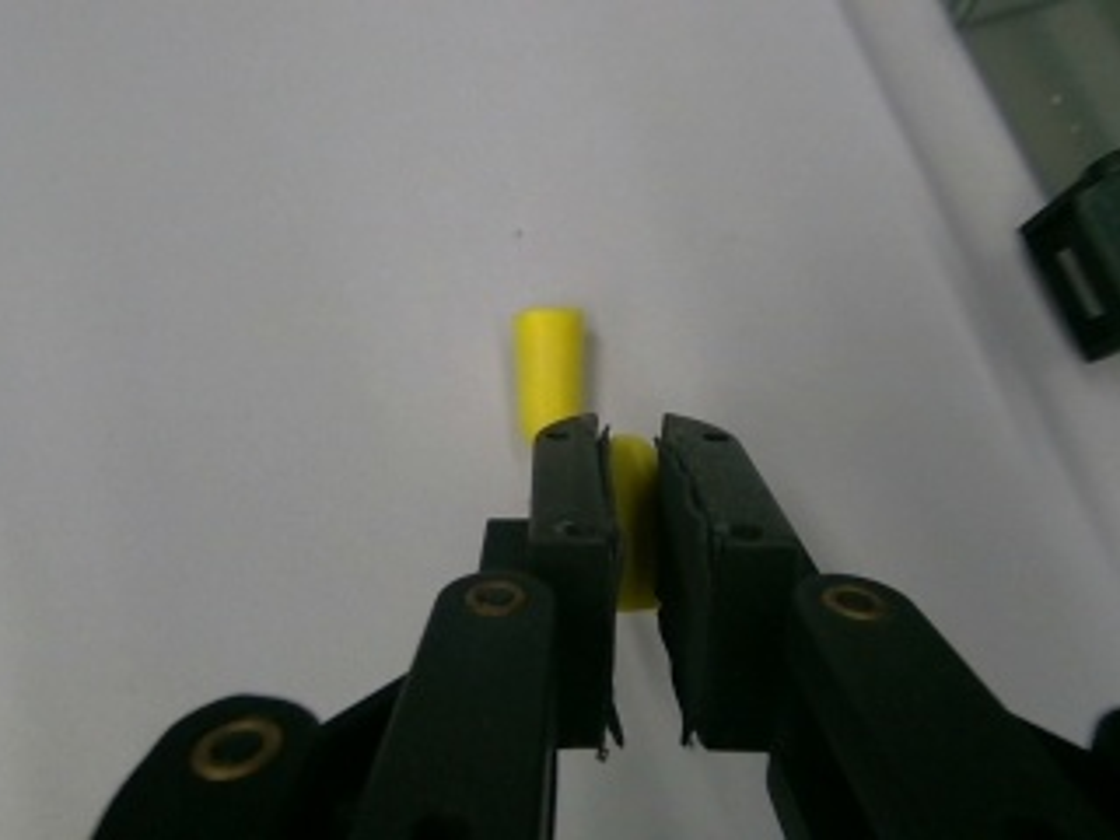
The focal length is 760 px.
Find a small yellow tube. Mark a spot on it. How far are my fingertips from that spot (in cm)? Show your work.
Where the fingertips would meet: at (612, 464), depth ≈ 11.2 cm
Small yellow tube: at (544, 327), depth ≈ 12.9 cm
Ahead = object depth - fingertip depth = 12.9 - 11.2 = 1.7 cm
Right of the fingertips ≈ -1.0 cm
Down from the fingertips ≈ -2.2 cm
Distance = sqrt(ahead^2 + right^2 + down^2) = sqrt(1.7^2 + (-1.0)^2 + (-2.2)^2) = 3.0 cm
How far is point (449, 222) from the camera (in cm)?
14.8
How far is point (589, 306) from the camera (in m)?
0.142
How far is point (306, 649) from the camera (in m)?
0.131
